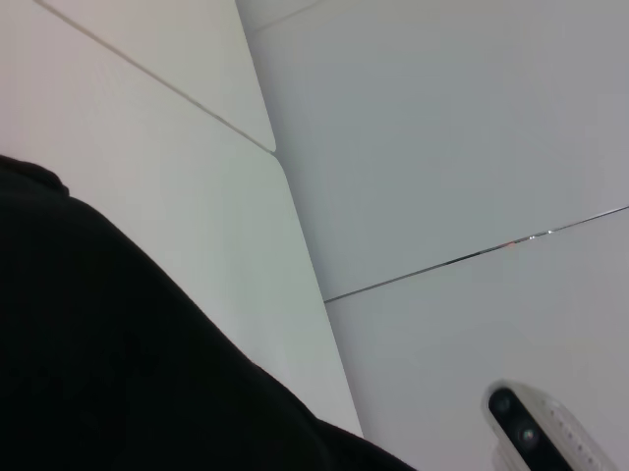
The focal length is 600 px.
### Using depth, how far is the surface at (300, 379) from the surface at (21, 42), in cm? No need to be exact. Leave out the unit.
37

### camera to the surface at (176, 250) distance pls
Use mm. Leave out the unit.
420

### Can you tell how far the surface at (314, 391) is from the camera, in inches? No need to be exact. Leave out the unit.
23

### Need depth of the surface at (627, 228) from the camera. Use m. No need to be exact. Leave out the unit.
0.64

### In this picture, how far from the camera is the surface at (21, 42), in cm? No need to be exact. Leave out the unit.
33

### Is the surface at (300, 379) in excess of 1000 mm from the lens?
no

